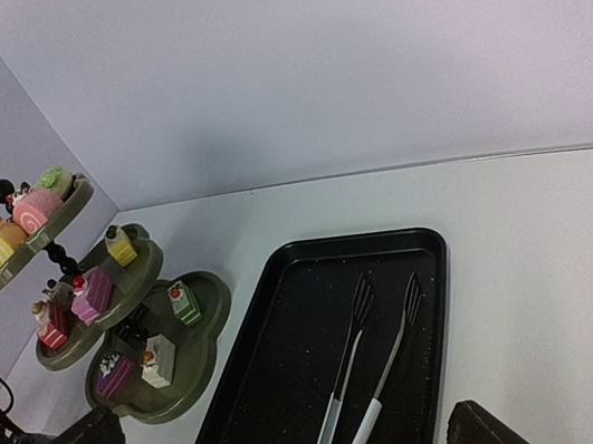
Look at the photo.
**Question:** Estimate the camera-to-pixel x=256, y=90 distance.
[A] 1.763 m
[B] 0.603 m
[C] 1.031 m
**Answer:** B

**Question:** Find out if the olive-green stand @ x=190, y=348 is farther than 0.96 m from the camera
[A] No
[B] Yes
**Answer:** A

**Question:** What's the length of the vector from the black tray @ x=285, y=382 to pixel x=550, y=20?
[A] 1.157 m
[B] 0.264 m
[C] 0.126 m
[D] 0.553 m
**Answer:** D

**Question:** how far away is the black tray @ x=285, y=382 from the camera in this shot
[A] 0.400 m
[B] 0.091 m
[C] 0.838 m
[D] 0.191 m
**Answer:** A

